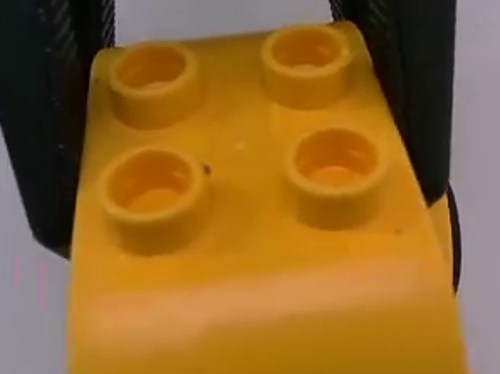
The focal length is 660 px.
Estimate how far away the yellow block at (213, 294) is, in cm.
6.1
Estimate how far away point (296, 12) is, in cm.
19.4
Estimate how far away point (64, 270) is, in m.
0.13
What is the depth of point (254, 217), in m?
0.07
